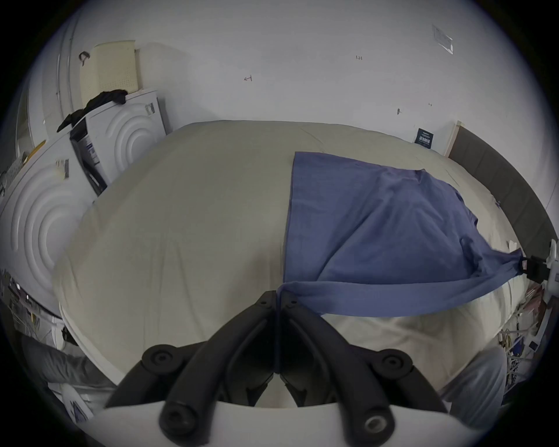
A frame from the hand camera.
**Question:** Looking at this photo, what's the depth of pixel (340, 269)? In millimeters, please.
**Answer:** roughly 205 mm

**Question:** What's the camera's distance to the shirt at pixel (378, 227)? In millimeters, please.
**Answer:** roughly 247 mm

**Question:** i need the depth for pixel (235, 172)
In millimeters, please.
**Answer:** roughly 395 mm

